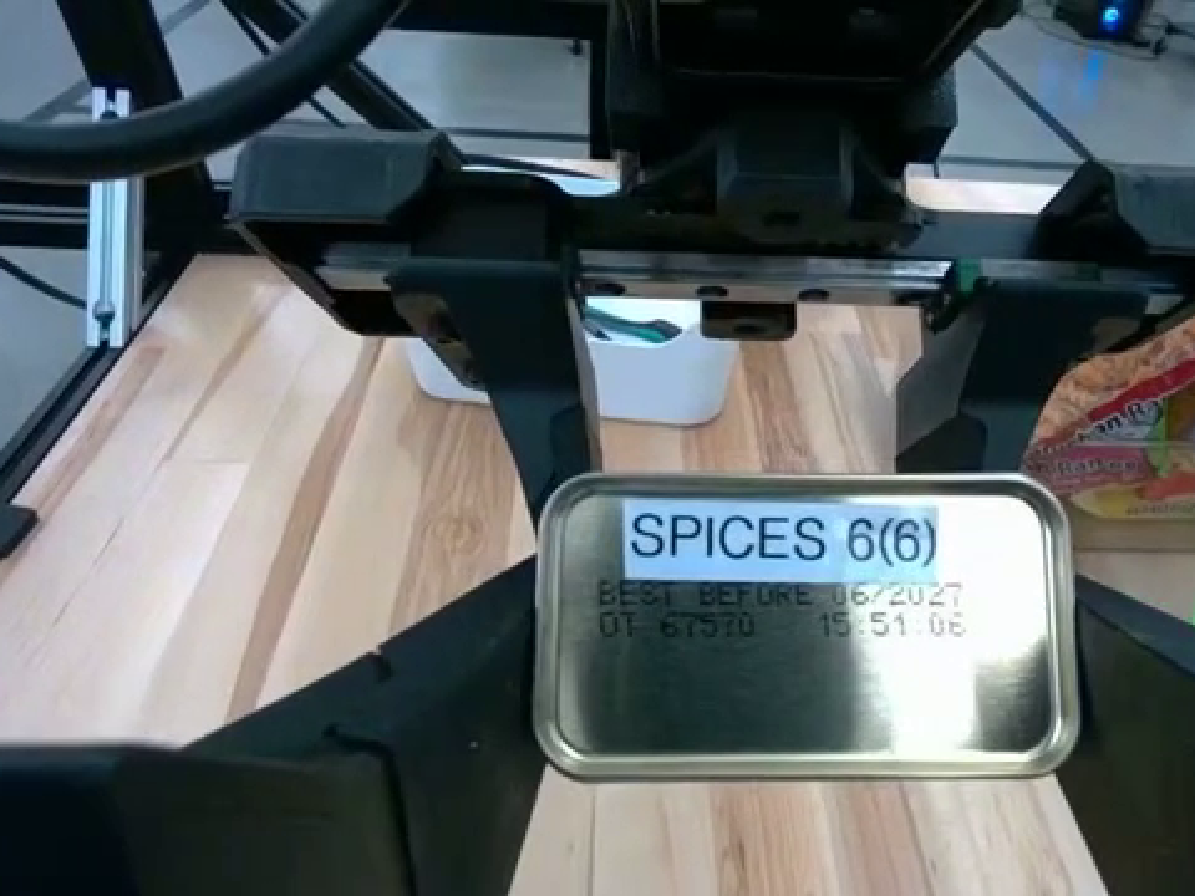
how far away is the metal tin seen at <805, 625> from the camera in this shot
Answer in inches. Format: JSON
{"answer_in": 3.5}
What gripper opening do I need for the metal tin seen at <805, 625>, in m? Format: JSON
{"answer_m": 0.032}
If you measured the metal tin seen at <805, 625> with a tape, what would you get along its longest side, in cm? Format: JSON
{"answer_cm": 5.8}
